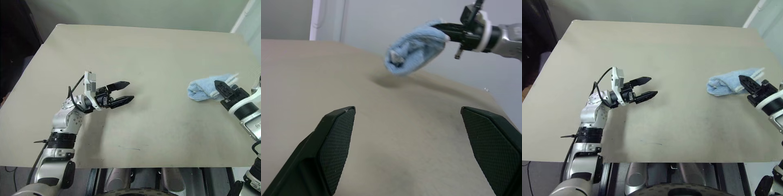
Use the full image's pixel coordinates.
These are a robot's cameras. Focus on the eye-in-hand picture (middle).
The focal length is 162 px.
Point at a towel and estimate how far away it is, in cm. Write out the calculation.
Pixel: (413, 49)
Edges: (386, 67), (444, 33)
Span in pixels = √((444 − 386)² + (67 − 33)²) = 67 px
Real span ≈ 14.1 cm
Distance from the camera = focal length × real span ÷ span in pixels = 162 × 14.1 ÷ 67 = 34.1 cm
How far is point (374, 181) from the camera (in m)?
0.145
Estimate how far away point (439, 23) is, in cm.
32.6
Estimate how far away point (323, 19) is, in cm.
91.3
